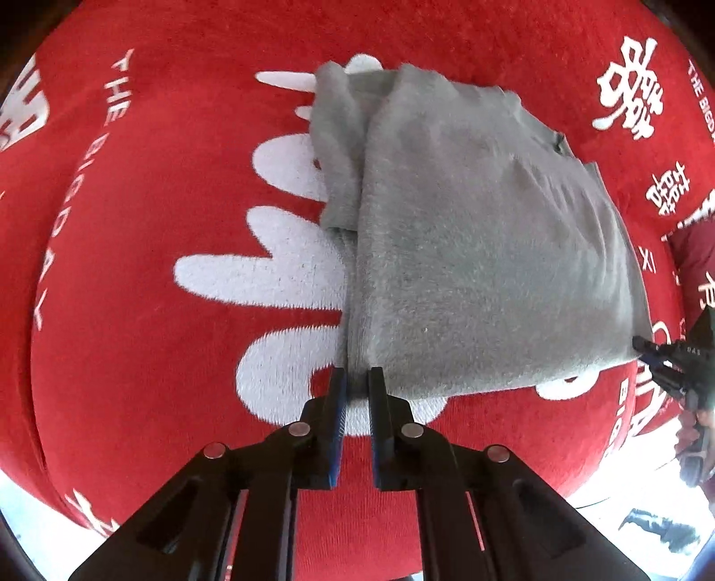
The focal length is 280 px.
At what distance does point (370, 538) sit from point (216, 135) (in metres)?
0.298

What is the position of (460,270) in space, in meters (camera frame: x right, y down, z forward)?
(0.055, -0.018, 0.143)

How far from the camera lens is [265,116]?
16.5 cm

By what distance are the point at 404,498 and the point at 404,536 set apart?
1.50 inches

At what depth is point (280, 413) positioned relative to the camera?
13.1 centimetres

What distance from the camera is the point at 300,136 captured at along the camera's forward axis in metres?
0.167

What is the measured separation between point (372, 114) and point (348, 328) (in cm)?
14.3

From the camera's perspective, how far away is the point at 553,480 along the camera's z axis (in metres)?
0.165

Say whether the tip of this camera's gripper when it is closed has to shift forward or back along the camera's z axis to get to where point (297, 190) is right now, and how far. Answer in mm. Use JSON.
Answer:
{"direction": "forward", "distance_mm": 26}

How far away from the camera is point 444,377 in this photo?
137 millimetres

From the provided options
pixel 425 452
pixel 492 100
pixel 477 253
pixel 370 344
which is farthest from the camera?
pixel 492 100

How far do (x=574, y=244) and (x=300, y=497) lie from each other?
0.264 m

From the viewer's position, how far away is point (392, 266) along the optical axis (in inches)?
5.11

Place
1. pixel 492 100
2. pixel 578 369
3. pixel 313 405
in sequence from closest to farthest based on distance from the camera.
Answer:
pixel 313 405
pixel 578 369
pixel 492 100

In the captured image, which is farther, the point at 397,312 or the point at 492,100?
the point at 492,100

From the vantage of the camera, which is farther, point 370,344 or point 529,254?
point 529,254

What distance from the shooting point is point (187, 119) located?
0.153 meters

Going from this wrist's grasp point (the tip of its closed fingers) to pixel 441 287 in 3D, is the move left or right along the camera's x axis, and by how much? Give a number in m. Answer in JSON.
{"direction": "right", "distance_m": 0.043}

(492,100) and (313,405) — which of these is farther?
(492,100)

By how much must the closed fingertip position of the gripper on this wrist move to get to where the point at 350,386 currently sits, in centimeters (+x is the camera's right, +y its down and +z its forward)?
(-0.4, 0.4, -0.4)

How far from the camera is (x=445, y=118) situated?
0.548 feet

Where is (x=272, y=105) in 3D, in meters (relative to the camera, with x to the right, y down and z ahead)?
(-0.069, -0.158, 0.169)

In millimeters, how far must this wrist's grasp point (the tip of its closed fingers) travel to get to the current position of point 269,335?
50

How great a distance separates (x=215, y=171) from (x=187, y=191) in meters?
0.023

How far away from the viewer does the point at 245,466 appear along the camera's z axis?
67 millimetres

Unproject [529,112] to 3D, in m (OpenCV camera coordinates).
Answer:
(0.201, -0.226, 0.220)

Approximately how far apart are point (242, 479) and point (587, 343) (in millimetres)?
259
